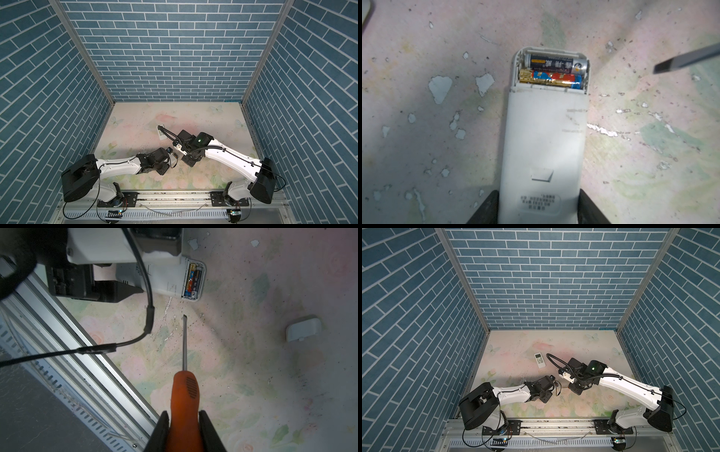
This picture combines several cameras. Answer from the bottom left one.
Prompt: Give me the depth of the orange-handled screwdriver at (184, 394). A rough figure will do. Tell me briefly.
Response: Measured from the camera, the orange-handled screwdriver at (184, 394) is 0.09 m away.

Prompt: Is the width of the small white cover at (303, 330) above 0.06 m?
Response: nope

Prompt: Could you estimate how far the small white cover at (303, 330) is from the camera? A rough figure will do. Tell me briefly.
Response: The camera sees the small white cover at (303, 330) at a depth of 0.22 m.

